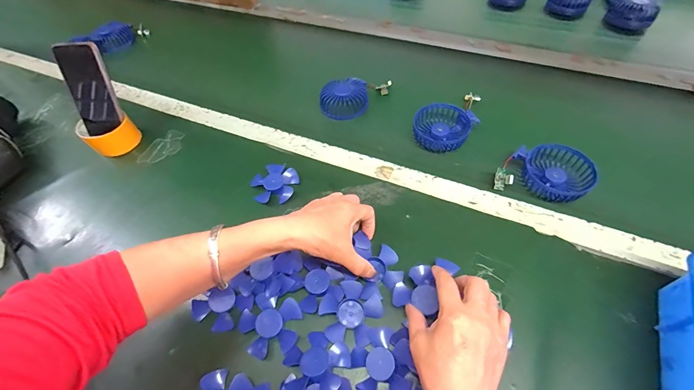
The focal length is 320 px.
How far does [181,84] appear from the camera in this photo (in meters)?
0.857

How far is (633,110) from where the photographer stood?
1.806 ft

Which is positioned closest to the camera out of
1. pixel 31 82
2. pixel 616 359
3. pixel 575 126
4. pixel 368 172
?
pixel 616 359

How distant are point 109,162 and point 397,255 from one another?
506 millimetres

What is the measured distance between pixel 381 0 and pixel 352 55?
0.713 ft

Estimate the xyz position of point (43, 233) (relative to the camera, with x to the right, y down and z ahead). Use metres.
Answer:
(-0.458, 0.058, 0.476)

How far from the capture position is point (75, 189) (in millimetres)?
518

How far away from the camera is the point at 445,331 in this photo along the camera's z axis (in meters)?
0.280

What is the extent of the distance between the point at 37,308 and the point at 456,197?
0.450 meters

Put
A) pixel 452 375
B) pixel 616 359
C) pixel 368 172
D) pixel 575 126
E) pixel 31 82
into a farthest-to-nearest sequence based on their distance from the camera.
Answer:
pixel 31 82, pixel 575 126, pixel 368 172, pixel 616 359, pixel 452 375

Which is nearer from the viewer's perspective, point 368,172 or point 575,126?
point 368,172

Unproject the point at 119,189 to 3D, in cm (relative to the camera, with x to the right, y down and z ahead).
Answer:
(-36.7, -0.9, 51.0)

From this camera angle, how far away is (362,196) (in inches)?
18.07

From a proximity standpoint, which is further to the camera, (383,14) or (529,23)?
(383,14)

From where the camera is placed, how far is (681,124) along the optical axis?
0.527 metres

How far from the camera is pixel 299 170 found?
500mm

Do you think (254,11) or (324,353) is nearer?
(324,353)

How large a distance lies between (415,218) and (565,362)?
22.2cm

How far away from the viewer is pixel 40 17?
0.899m

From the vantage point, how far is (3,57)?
2.541ft

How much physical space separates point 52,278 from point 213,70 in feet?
2.439

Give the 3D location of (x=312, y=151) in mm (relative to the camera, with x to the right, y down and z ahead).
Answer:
(-57, -71, 518)

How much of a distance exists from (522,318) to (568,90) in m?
0.461
